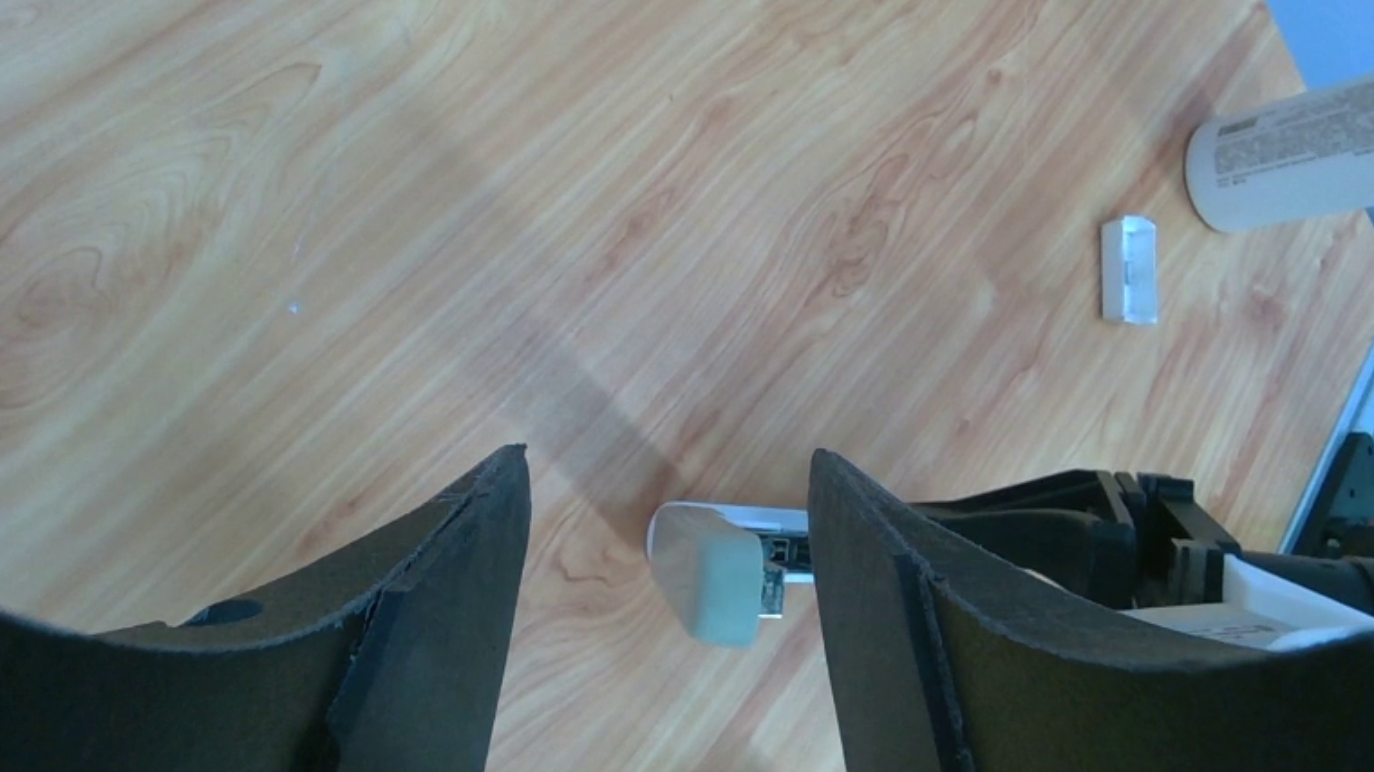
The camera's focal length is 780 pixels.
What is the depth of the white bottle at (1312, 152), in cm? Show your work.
Real size ≈ 6.7 cm
Endpoints: (1301, 95), (1324, 214)
Size in pixels = √((1324 - 1301)² + (214 - 95)²) = 121 px
Depth = focal length · real size / size in pixels = 780 · 6.7 / 121 = 43.2 cm
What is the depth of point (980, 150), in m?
0.397
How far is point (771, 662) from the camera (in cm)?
32.7
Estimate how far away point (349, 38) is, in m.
0.261
